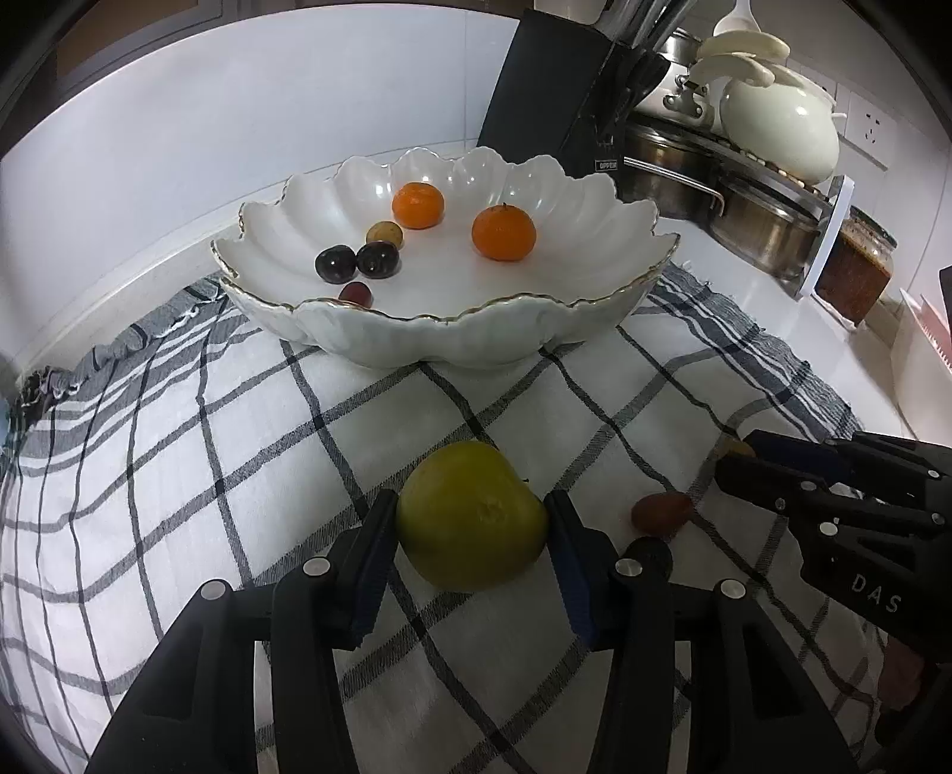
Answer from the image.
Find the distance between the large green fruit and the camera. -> 93 millimeters
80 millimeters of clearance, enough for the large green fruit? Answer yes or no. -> Yes
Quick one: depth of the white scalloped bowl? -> 253 millimeters
